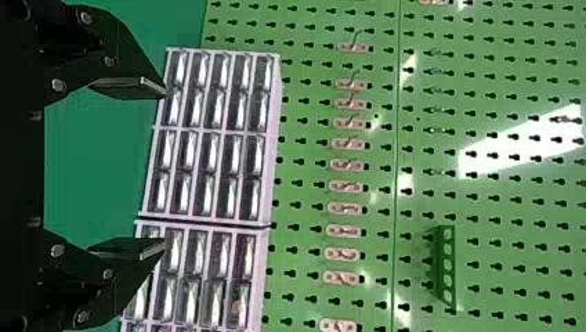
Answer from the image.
Where along the depth axis is pixel <448, 21>, counting from the camera? A rough figure will do.
74 cm

Looking at this photo, what's the depth of pixel <534, 256>? A rough figure will do.
64 cm

Can you tell how far pixel <449, 172> is from the camera? A rough figure will do.
69 cm

what is distance of pixel <351, 67> to the camera
A rough figure will do.
74 cm

Range to pixel <409, 60>? A rough figure will do.
72 cm

Please estimate how far pixel <516, 155> lies from pixel <409, 60>. A rough figure will do.
33 cm

What's the camera's distance to pixel <516, 155>? A rough figure will do.
68 cm

